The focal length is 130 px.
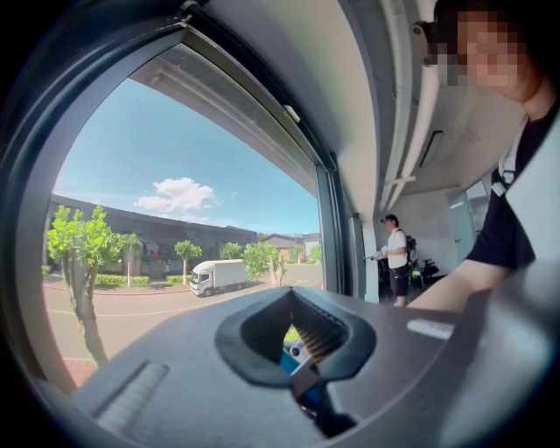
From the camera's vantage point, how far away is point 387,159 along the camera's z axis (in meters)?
1.03

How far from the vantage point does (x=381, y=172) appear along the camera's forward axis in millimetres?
1268

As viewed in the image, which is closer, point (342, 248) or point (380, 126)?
point (342, 248)

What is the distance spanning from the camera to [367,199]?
59.27 inches

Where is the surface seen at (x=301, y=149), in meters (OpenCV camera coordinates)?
(0.072, -0.345, 0.583)

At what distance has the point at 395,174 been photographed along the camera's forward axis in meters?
1.22

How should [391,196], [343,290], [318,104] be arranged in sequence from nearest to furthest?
[318,104] < [343,290] < [391,196]

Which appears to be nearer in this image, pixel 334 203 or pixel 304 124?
pixel 304 124

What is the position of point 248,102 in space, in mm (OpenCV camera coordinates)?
(-122, -389, 338)

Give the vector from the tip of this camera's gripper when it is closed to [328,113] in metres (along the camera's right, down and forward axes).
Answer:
(0.172, -0.514, 0.346)

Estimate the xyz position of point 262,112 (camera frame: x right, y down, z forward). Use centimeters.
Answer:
(-8.2, -38.3, 38.3)

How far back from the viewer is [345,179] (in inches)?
40.88

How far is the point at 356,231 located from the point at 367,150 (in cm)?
182.0

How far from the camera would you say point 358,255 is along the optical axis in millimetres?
2160

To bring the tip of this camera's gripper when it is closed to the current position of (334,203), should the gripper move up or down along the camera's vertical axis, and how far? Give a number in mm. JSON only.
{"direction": "up", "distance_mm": 141}

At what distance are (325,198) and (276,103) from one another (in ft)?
1.53

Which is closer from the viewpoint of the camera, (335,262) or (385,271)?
(335,262)

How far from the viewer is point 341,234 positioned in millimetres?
582

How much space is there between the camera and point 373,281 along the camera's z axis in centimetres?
240.7

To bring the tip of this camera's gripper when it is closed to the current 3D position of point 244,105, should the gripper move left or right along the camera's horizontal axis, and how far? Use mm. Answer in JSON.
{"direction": "left", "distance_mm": 146}

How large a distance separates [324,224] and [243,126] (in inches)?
21.12

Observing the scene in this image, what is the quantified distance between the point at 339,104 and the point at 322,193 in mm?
415

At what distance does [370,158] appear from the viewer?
0.74 meters

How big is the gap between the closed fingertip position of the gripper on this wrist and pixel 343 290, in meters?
0.54

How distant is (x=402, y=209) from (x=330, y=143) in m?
3.80

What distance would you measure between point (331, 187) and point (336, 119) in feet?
1.07

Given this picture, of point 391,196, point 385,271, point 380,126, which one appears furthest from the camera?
point 385,271
